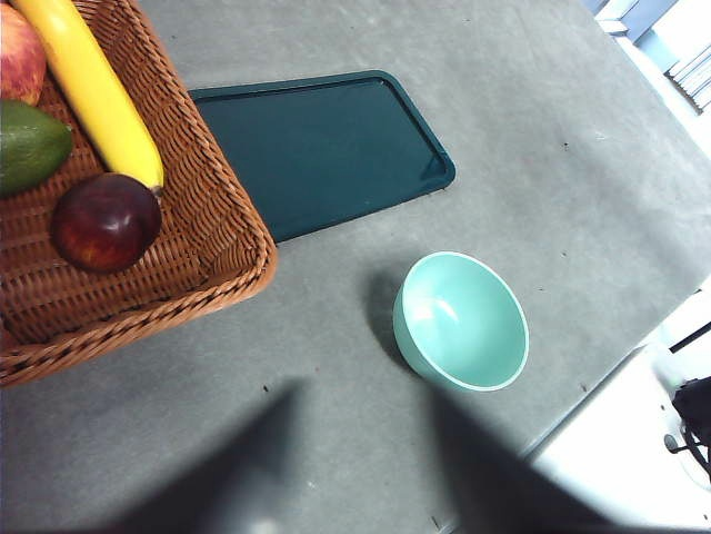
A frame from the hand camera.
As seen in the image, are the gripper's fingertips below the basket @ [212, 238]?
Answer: Yes.
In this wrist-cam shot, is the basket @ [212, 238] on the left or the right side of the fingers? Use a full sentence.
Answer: Horizontally, the basket @ [212, 238] is offset from the gripper to the left.
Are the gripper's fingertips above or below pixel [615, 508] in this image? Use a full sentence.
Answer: The gripper's fingertips appear above pixel [615, 508] in the image.
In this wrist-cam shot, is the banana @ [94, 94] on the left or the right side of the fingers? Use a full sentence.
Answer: Horizontally, the banana @ [94, 94] is offset from the gripper to the left.
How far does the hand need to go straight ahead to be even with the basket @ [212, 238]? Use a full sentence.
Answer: Measured along the approach axis, the fingertips are short of the basket @ [212, 238] by 25.2 centimetres.
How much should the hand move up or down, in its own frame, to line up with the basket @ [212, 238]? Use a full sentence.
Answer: The up/down offset of the basket @ [212, 238] from the tool axis, in the gripper frame, is 4.0 centimetres down.
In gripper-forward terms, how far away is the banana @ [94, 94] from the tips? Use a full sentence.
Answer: Only counting the approach direction, the banana @ [94, 94] is forward of the fingertip plane by 27.7 centimetres.
